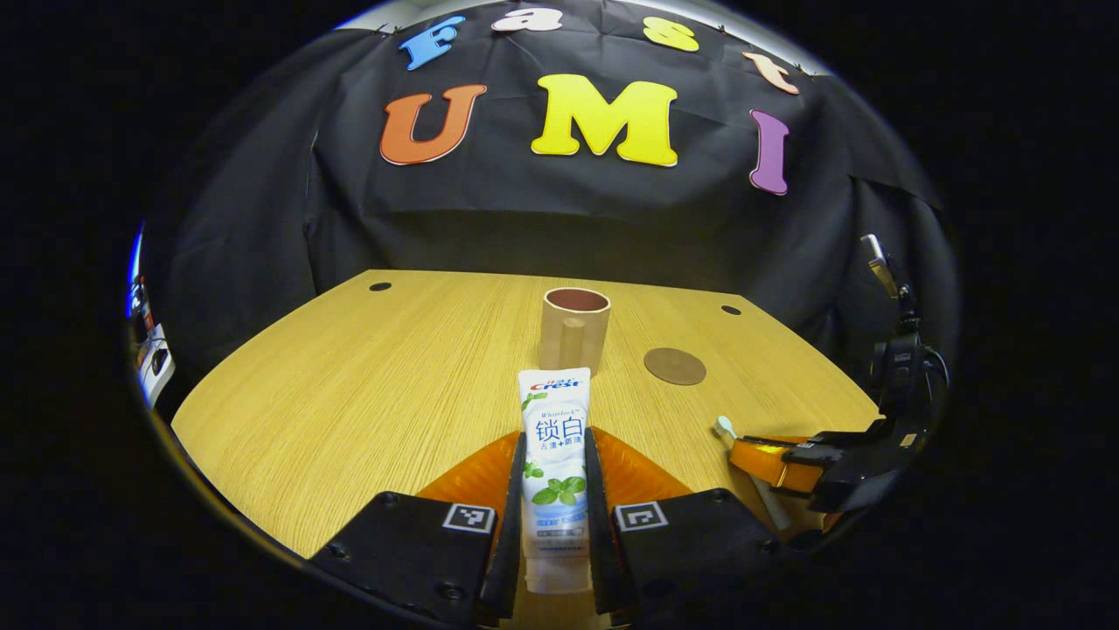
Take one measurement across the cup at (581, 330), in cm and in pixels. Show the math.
True size ≈ 6.3 cm
Edges: (541, 326), (605, 333)
Apparent size = √((605 − 541)² + (333 − 326)²) = 64 px
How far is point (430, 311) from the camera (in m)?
0.416
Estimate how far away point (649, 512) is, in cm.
6.2
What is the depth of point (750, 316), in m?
0.515
